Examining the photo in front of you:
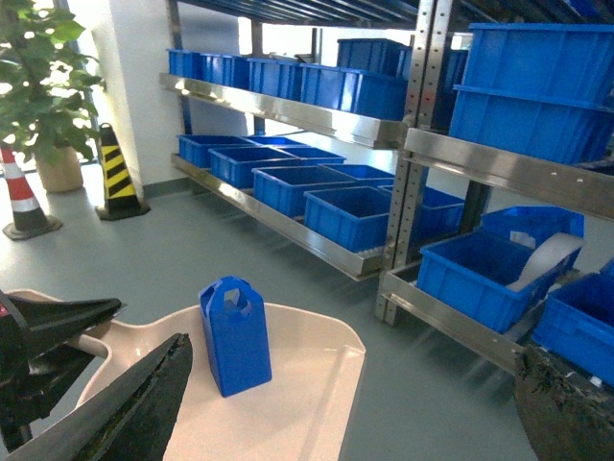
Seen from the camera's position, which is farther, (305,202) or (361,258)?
(305,202)

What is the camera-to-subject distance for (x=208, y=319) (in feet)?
0.96

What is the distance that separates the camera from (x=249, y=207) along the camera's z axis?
216.6 cm

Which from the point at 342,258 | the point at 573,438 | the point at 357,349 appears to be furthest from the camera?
the point at 342,258

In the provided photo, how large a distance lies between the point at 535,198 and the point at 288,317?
2.756 feet

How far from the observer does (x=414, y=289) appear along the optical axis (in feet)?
4.57

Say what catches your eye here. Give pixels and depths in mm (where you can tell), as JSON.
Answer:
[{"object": "potted plant", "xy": [43, 86]}, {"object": "tray", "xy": [308, 403], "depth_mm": 306}, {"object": "striped cone", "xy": [115, 174]}]

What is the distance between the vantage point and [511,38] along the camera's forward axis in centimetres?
96.1

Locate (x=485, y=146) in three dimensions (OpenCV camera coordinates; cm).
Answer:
(47.5, -25.5, 105.4)

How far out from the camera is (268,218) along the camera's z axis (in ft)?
6.63

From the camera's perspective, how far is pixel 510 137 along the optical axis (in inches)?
40.26

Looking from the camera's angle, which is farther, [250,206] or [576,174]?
[250,206]

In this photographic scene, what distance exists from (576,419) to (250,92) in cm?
197.0

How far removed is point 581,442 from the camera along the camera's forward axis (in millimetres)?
70

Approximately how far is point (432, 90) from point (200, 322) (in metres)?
1.18

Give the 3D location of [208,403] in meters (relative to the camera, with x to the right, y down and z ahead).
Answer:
(-0.084, 0.131, 0.303)

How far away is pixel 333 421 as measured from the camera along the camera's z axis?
28.9cm

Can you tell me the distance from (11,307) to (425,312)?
1.29m
